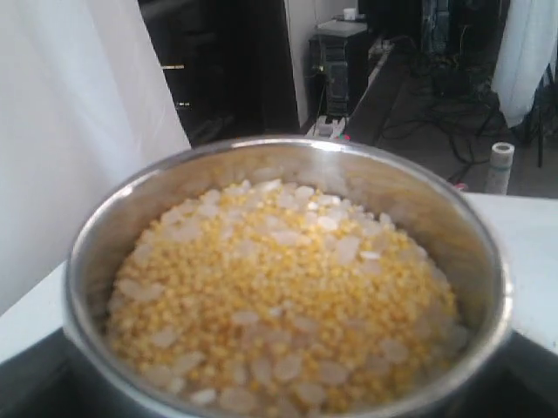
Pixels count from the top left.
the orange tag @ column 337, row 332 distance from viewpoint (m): orange tag not visible
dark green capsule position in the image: can't see any dark green capsule
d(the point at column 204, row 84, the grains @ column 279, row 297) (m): 2.07
